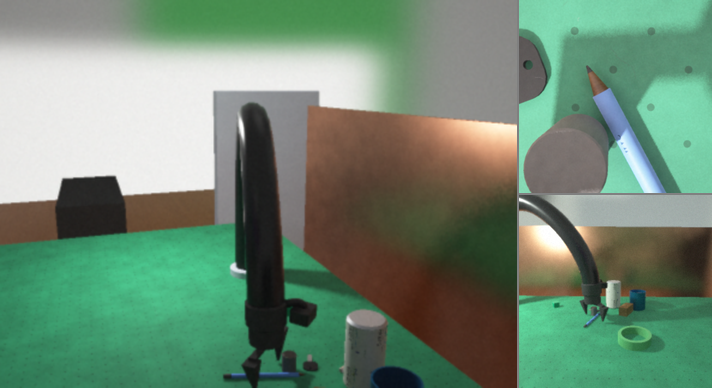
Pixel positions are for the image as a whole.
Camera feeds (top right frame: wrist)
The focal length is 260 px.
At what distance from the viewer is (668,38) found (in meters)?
0.107

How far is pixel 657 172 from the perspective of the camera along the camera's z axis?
0.363 ft

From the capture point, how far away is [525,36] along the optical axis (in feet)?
0.347

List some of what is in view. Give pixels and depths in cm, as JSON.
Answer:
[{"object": "cylinder", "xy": [569, 157], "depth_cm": 7.6}]

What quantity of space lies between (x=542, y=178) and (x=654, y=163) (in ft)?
0.169

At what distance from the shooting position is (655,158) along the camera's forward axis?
0.110 m

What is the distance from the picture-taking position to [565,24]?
0.106 meters

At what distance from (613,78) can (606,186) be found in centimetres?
4.7

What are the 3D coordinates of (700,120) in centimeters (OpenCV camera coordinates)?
(3.6, 1.0, 11.0)

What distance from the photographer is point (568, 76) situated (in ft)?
0.352

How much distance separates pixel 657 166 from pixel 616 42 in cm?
5.6

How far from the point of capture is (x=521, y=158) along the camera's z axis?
4.30 inches

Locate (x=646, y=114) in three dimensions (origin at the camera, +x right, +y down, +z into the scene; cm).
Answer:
(1.3, 0.8, 10.9)

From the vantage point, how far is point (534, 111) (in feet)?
0.354
